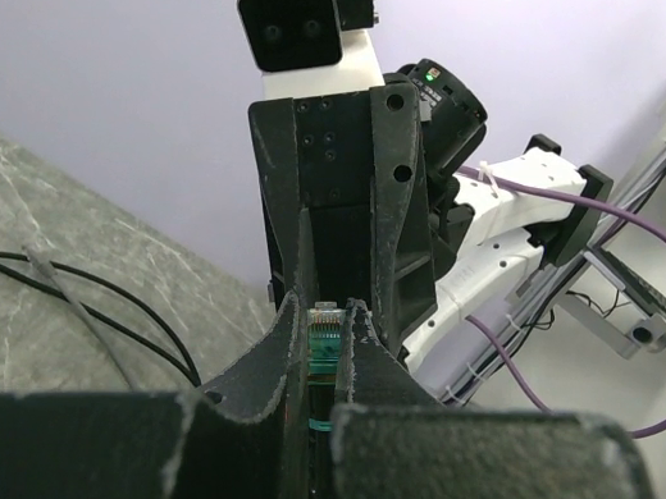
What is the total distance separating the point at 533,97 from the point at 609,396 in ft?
1.794

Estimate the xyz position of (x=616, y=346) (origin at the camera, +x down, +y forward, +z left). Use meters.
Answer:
(0.159, 0.802, -0.467)

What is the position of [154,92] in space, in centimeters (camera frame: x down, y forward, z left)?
(-22.6, 72.7, 25.6)

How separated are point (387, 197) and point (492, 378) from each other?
75.4 cm

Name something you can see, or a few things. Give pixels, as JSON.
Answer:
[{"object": "clear plug", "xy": [324, 344]}]

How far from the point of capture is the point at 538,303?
0.793 metres

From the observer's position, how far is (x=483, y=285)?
50.2 centimetres

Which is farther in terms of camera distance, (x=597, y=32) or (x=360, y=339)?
(x=597, y=32)

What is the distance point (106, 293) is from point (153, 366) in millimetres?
112

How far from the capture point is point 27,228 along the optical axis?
586 millimetres

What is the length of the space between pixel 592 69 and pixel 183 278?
0.658m

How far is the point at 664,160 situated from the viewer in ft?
2.317

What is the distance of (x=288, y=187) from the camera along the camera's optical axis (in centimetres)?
20.6

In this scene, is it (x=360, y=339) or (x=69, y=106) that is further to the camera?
(x=69, y=106)

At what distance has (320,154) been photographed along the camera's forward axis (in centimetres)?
22.5

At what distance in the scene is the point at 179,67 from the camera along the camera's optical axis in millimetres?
715

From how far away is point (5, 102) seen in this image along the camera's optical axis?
74.1 centimetres
